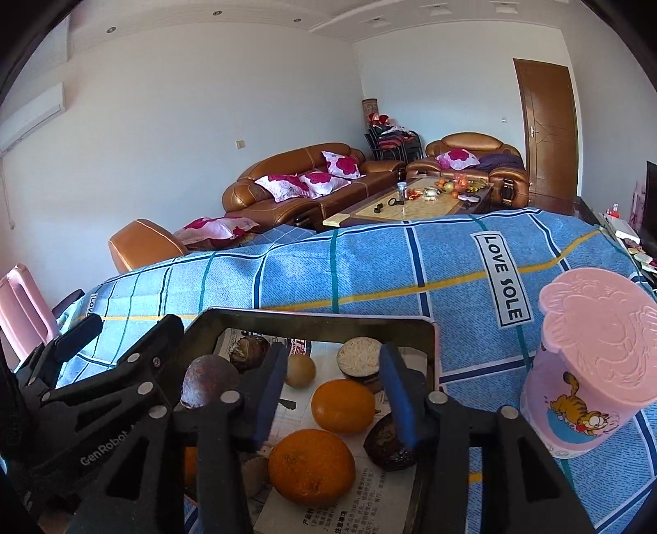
Input: Give the pixel coordinates of the blue checked cloth. Return JSON.
Output: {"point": [369, 267]}
Input: does the spot at pixel (534, 389) exceed 6 centimeters in distance from the camera
Return JSON.
Output: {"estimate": true}
Input: orange visible? Return JSON.
Output: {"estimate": true}
